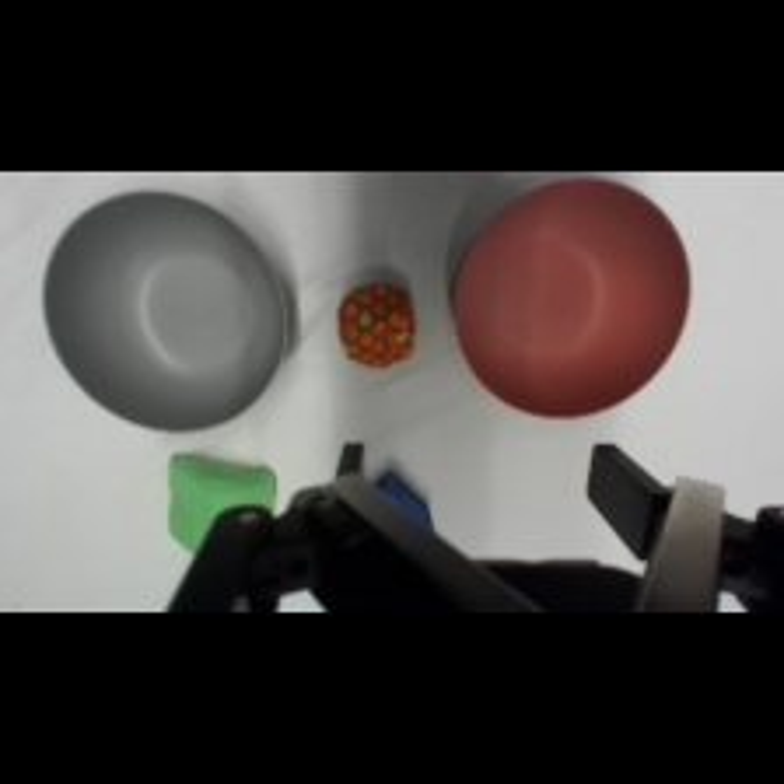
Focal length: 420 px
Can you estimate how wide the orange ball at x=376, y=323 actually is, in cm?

Just about 5.9 cm.

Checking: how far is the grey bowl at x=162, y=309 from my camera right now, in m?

Somewhere near 0.363 m.

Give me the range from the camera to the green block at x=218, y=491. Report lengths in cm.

Looks like 36.3 cm.

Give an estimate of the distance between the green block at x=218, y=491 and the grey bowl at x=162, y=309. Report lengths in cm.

Roughly 16.4 cm.

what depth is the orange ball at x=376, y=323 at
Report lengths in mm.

It's about 318 mm away.

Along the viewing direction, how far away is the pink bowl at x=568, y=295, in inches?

Roughly 14.4 in.

